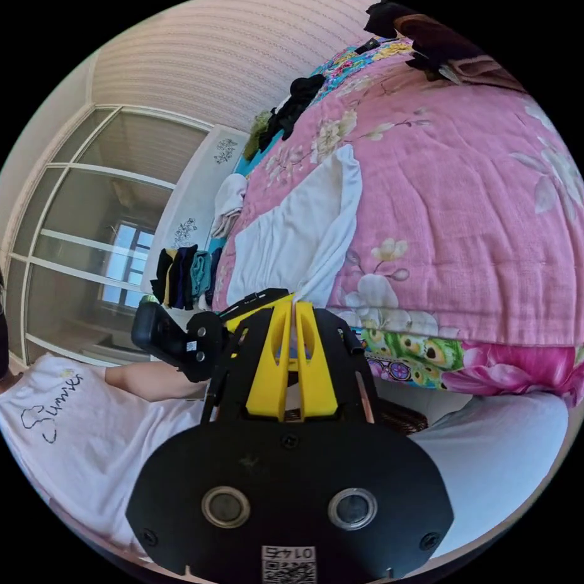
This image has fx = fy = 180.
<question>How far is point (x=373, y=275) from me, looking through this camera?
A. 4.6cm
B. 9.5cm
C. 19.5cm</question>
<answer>C. 19.5cm</answer>
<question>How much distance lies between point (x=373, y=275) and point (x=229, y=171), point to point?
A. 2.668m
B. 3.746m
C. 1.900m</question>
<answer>C. 1.900m</answer>
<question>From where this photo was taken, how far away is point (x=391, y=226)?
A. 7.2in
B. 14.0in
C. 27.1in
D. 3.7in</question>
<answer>A. 7.2in</answer>
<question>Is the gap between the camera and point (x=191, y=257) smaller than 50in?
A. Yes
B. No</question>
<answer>A. Yes</answer>
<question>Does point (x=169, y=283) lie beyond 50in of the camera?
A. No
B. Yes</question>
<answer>A. No</answer>
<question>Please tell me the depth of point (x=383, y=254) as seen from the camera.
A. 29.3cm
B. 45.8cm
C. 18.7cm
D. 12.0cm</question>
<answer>C. 18.7cm</answer>
